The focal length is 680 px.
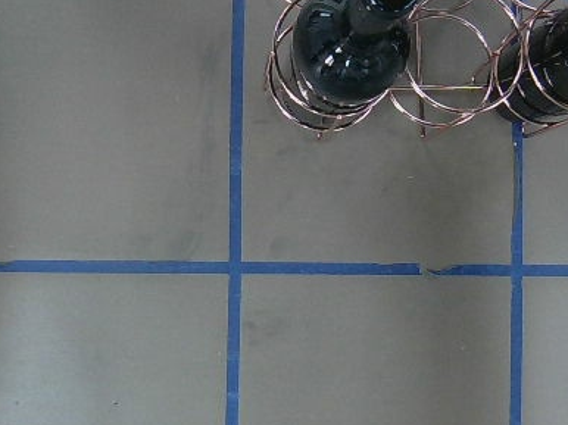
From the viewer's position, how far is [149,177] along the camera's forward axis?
55.1 cm

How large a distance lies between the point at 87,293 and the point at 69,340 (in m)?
0.040

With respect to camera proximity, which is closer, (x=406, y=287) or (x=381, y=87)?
(x=381, y=87)

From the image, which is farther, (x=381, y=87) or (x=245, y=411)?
(x=245, y=411)

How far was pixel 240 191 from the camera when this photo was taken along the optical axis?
1.819ft

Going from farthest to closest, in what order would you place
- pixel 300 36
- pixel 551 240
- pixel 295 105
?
1. pixel 551 240
2. pixel 295 105
3. pixel 300 36

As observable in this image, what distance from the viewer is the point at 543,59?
1.478ft

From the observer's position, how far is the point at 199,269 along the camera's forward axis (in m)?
0.549

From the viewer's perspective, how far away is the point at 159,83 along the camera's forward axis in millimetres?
555

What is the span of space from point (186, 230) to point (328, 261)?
0.118 m

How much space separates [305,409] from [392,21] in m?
0.339

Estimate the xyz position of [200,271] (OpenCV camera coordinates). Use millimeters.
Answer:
(-67, 48, 549)

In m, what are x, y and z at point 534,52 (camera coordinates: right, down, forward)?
(0.170, -0.109, 0.461)

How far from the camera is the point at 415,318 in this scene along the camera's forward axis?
0.557m

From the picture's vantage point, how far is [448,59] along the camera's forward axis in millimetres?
569

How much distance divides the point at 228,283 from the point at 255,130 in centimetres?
12.6

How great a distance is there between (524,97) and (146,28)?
0.300 m

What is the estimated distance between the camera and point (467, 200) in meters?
0.565

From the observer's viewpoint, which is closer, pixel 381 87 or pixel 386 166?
pixel 381 87

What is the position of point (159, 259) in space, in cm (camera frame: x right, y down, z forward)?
(-9.9, 3.8, 54.8)

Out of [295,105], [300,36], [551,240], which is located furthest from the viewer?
[551,240]

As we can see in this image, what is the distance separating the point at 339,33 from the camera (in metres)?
0.381

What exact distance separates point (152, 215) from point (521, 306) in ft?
1.034
